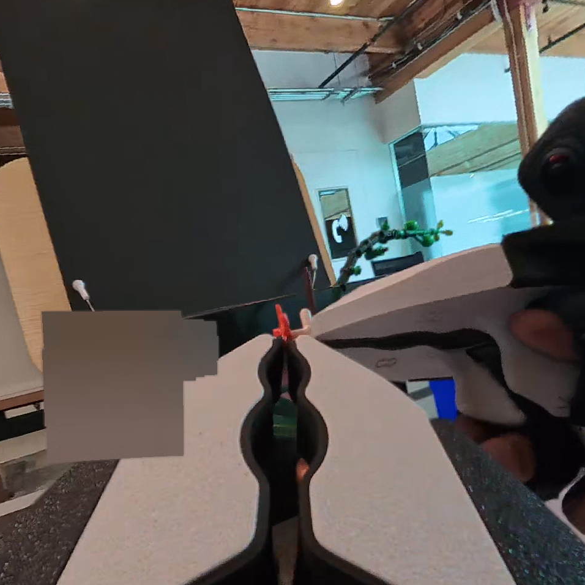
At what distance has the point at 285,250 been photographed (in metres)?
0.584

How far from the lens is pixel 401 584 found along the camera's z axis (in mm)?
60

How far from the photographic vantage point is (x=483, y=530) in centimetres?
6.8

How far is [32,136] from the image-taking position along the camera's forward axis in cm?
51.8

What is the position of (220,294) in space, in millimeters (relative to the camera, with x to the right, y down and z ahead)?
(-77, 8, 531)

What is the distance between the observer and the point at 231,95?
24.95 inches

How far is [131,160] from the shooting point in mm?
549

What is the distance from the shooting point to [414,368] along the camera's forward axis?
0.556ft

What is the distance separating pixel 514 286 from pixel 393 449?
71 mm

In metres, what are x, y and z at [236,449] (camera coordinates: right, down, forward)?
(-0.010, 0.029, 0.085)

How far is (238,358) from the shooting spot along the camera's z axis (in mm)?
113

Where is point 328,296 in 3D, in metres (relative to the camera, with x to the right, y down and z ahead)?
(0.031, 0.008, 0.435)

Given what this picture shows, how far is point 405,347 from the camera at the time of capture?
161mm
